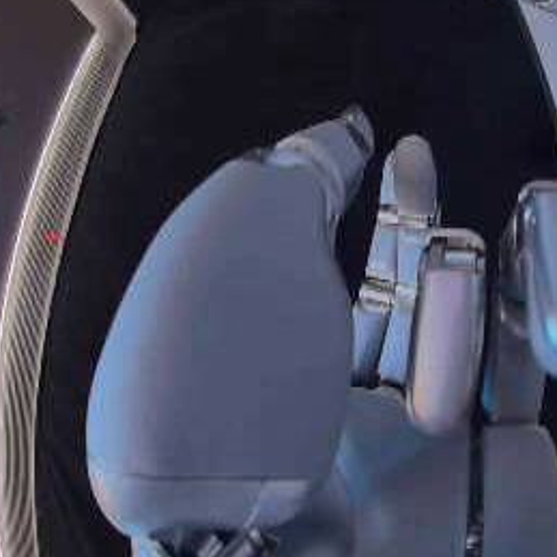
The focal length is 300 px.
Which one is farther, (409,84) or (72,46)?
(72,46)

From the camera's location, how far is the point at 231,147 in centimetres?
89.3

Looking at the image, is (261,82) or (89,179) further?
(89,179)

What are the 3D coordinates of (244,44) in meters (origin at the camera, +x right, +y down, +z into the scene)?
(-0.150, -0.701, 0.963)

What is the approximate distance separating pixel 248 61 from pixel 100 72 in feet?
3.207

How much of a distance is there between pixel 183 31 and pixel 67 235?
95.4 centimetres

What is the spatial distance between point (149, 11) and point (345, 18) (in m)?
1.294

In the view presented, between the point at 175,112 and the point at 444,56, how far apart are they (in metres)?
0.974

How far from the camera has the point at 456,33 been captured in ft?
2.083

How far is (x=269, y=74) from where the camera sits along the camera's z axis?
88.4 cm

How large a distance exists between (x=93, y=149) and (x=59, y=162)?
0.609ft

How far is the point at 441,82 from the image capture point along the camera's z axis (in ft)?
2.110

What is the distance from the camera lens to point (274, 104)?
854 millimetres

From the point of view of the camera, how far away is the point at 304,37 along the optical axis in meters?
0.854

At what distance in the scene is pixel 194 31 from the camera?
111.7 cm

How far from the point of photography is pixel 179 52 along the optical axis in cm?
112.4

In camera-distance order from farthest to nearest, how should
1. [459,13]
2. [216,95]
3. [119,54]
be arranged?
1. [119,54]
2. [216,95]
3. [459,13]

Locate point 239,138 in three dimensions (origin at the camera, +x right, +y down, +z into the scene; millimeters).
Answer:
(-129, -350, 885)

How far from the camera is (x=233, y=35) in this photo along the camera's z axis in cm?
100.0

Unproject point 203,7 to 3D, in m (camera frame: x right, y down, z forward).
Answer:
(-0.396, -1.008, 1.131)

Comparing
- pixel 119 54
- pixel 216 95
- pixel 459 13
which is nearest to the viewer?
pixel 459 13

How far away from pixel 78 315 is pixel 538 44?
1.472 meters
